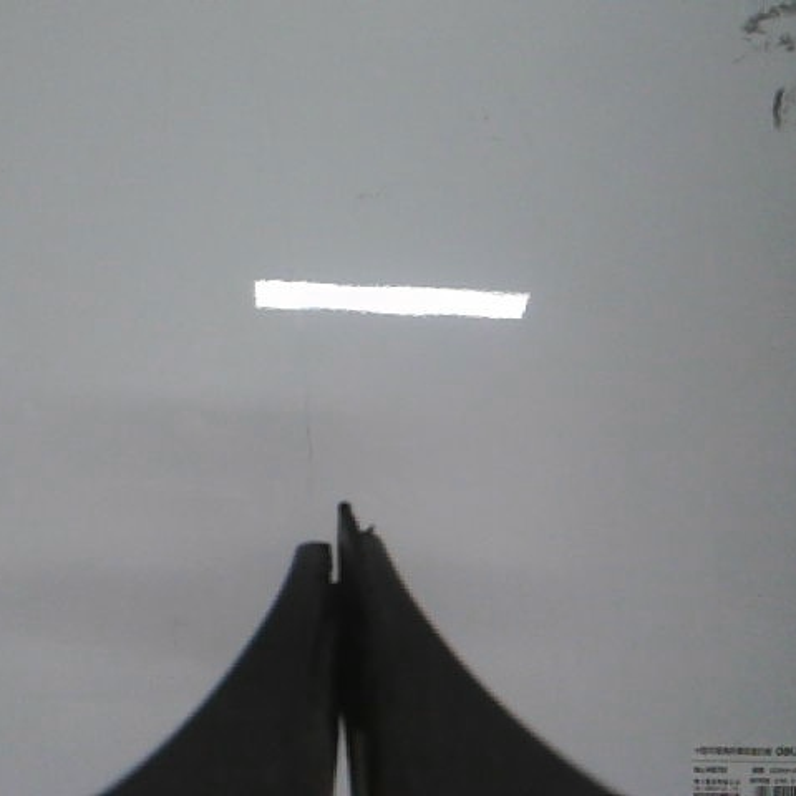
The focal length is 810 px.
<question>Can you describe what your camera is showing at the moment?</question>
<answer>I see a mostly plain grey surface with a bright white strip near the middle and some dark smudges in the top right corner. My dark gripper fingers reach up from the bottom, and part of a small printed label shows in the bottom right corner.</answer>
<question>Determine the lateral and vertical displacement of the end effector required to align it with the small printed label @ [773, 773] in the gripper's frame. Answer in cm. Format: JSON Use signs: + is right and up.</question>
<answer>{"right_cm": 16.1, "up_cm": -17.4}</answer>
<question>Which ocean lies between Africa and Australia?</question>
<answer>The Indian Ocean lies between Africa and Australia.</answer>
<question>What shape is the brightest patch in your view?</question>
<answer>It is a long, thin rectangle, tilted very slightly.</answer>
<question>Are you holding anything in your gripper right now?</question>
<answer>No, I don't see anything held between my gripper's fingers.</answer>
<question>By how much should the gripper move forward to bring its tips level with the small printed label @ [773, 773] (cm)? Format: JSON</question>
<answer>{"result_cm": 13.8}</answer>
